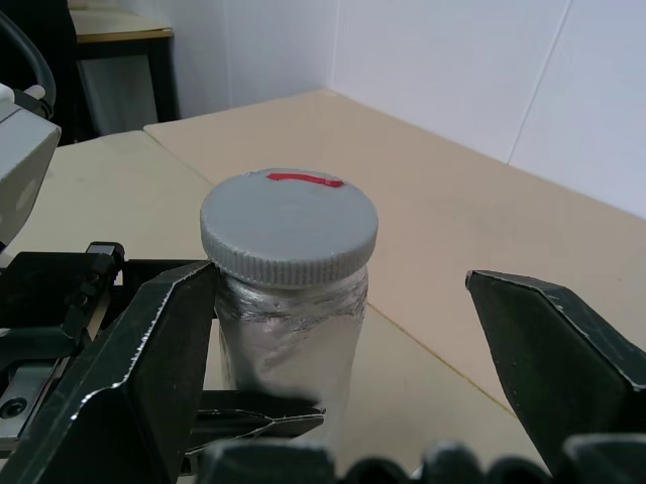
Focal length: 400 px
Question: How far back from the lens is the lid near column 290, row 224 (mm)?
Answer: Maybe 92 millimeters.

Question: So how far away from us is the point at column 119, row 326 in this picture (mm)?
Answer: 64 millimeters from the camera.

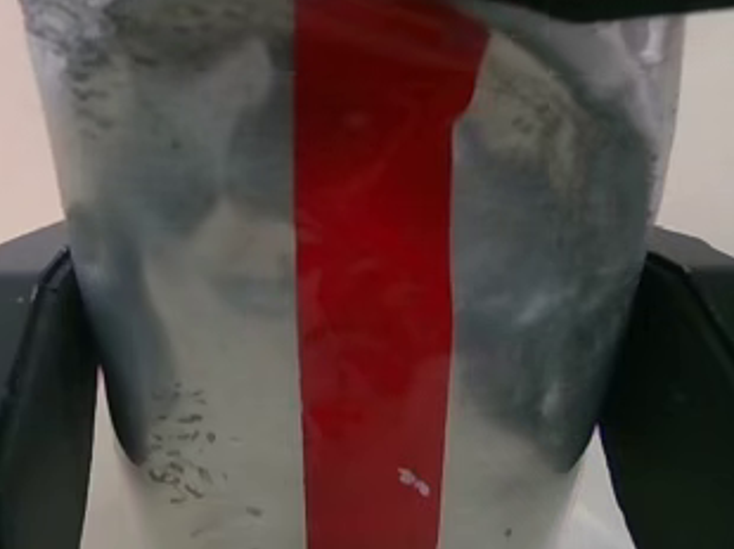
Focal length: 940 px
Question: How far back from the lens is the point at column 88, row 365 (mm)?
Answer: Maybe 86 millimeters.

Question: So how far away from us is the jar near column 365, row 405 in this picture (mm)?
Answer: 74 millimeters from the camera.

